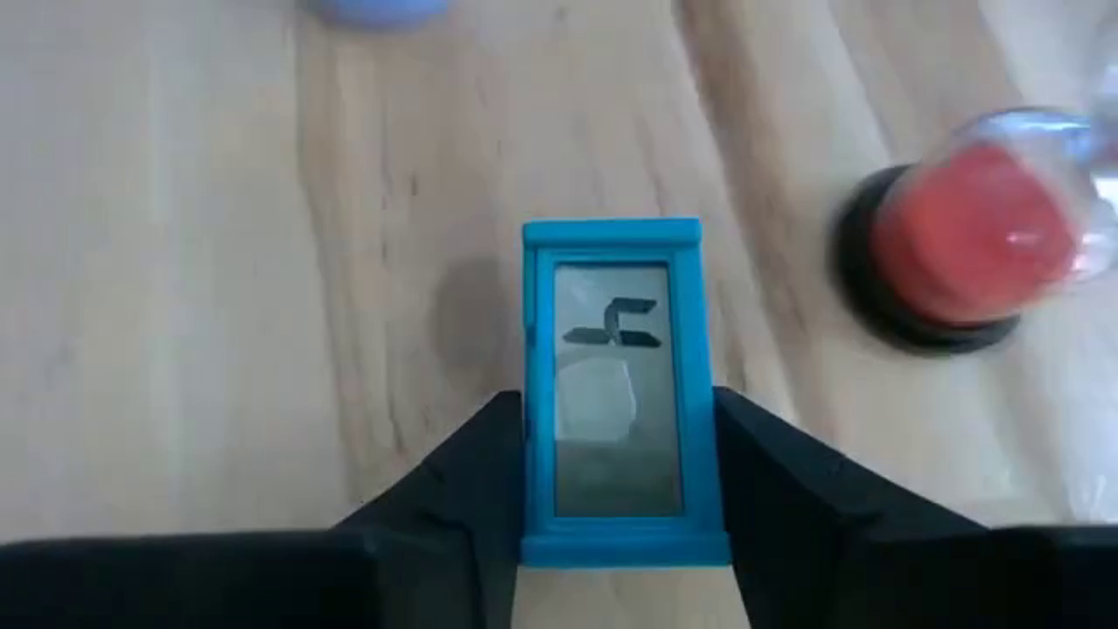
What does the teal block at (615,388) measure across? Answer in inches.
Best guess: 1.3 inches.
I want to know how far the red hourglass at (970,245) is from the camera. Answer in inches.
Estimated at 4.1 inches.
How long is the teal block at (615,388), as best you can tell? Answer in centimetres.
I make the teal block at (615,388) about 6.1 centimetres.
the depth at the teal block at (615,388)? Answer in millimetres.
It's 102 millimetres away.
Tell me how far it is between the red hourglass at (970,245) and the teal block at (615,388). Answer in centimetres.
Roughly 7.1 centimetres in a straight line.
